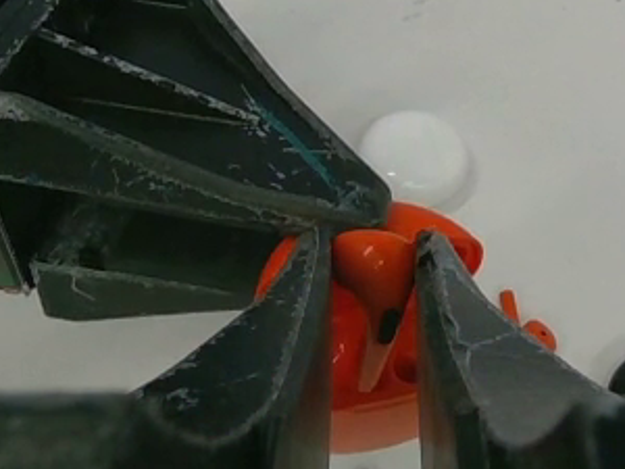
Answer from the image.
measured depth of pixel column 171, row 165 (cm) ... 15.4
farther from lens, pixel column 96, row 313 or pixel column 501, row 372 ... pixel column 96, row 313
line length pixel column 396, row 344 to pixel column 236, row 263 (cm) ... 4.5
